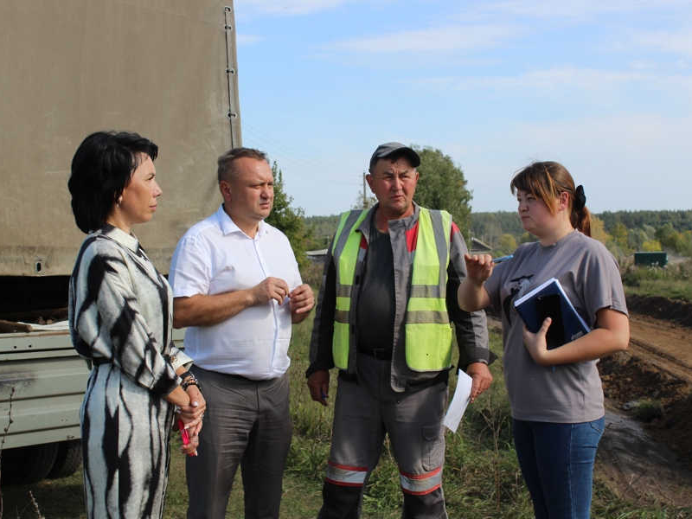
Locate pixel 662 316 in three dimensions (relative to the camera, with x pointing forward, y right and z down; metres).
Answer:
(21.47, 9.16, 1.64)

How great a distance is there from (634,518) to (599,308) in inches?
87.3

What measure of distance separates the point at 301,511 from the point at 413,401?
66.3 inches

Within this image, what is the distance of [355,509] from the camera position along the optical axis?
3509mm

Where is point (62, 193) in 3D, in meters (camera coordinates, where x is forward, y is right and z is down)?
(4.24, -1.64, -0.38)

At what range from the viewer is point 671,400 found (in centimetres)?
986

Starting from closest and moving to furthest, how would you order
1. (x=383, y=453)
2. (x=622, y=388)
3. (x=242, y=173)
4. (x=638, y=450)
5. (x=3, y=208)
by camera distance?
(x=242, y=173), (x=3, y=208), (x=383, y=453), (x=638, y=450), (x=622, y=388)

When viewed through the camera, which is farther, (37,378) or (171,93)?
(171,93)

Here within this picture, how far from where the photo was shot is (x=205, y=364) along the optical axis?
3253 millimetres

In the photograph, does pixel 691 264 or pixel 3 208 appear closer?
pixel 3 208

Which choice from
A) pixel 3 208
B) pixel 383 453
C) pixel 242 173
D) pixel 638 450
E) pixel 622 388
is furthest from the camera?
pixel 622 388

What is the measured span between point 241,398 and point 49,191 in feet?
6.07

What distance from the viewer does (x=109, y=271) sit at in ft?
7.59

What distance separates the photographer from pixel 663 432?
8551 millimetres

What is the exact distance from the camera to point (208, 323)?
125 inches

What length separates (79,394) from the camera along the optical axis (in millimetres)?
4084

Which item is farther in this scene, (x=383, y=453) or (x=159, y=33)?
(x=383, y=453)

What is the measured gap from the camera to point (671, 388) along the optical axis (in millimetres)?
10555

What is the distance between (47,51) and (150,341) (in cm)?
247

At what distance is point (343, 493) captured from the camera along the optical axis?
11.4ft

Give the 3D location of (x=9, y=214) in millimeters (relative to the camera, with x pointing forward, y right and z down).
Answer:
(4037, -1854, -250)

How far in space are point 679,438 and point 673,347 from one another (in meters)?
8.04

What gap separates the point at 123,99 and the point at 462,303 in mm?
2461
